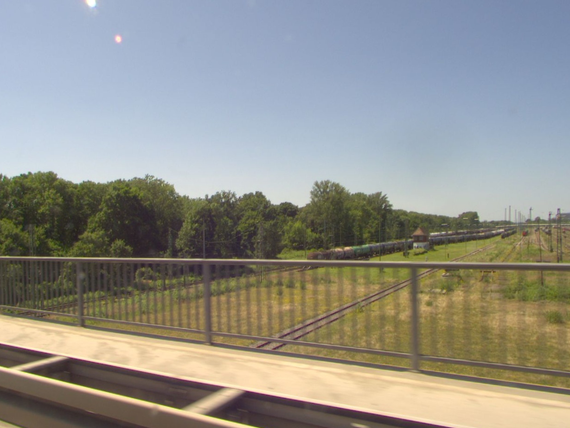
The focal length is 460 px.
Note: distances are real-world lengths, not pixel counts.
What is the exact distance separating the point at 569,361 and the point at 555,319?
14.6 m

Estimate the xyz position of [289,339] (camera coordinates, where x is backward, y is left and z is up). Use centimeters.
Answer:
(-4287, -39, -1135)

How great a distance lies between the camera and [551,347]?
1545 inches

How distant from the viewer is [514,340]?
41490 millimetres

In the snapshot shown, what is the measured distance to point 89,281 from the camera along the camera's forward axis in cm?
640

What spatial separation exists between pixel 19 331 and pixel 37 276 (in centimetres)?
108

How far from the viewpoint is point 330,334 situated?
43.1 metres

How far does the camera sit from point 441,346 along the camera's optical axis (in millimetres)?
38640

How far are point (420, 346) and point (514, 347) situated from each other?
7083 mm

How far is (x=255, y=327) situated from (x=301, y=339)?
634 cm

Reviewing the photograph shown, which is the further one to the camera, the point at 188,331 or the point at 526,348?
the point at 188,331

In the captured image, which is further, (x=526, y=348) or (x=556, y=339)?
(x=556, y=339)

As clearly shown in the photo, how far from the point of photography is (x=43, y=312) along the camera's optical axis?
6.79 meters

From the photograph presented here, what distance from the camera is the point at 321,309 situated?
2241 inches

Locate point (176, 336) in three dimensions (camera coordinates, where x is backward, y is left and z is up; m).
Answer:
(-41.07, 10.08, -11.01)

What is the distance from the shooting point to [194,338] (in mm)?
40664

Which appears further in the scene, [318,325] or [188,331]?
[318,325]

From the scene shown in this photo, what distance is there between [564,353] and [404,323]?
14.3 meters

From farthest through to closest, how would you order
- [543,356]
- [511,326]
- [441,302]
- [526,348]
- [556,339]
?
[441,302]
[511,326]
[556,339]
[526,348]
[543,356]

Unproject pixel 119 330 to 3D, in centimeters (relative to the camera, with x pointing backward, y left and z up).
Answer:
(-4400, 1683, -1132)

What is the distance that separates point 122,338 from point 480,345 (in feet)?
101

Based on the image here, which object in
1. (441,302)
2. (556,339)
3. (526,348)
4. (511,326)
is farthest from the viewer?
(441,302)

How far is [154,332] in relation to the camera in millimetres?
43643
